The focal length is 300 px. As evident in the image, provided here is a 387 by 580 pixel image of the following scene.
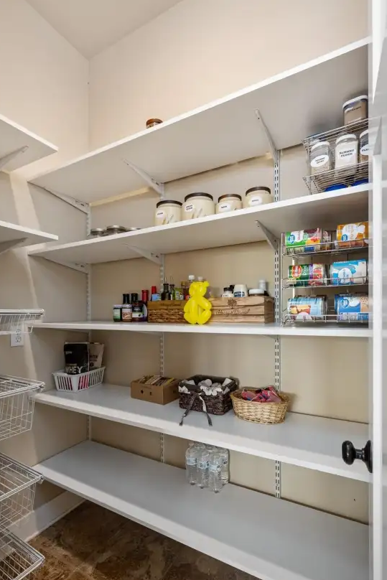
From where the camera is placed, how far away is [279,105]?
1168 mm

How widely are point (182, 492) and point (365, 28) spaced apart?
7.49 ft

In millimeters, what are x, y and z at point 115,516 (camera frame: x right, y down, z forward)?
(-464, 1359, 1753)

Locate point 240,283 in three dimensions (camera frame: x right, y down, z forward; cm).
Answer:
(24, -3, 155)

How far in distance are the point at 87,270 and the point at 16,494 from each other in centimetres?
137

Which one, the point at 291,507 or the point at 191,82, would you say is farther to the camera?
the point at 191,82

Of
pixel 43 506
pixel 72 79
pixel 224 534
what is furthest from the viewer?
pixel 72 79

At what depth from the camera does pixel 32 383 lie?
4.69 ft

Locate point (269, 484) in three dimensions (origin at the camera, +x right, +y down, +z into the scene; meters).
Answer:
(0.37, 0.95, 1.43)

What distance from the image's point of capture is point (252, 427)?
122 centimetres

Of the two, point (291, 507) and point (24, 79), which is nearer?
point (291, 507)

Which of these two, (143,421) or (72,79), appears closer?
(143,421)

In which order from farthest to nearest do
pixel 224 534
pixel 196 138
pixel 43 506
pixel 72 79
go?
pixel 72 79 → pixel 43 506 → pixel 196 138 → pixel 224 534

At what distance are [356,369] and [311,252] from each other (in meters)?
0.57

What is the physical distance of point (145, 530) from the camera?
5.35 feet

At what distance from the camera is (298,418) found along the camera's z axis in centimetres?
132

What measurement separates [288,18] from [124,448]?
2505 mm

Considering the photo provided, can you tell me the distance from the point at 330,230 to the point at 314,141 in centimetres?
40

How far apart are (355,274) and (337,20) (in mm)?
1195

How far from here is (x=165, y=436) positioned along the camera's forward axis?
1.75m

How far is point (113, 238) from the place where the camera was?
144 cm

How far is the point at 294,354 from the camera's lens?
1.40 meters

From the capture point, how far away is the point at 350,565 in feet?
3.38
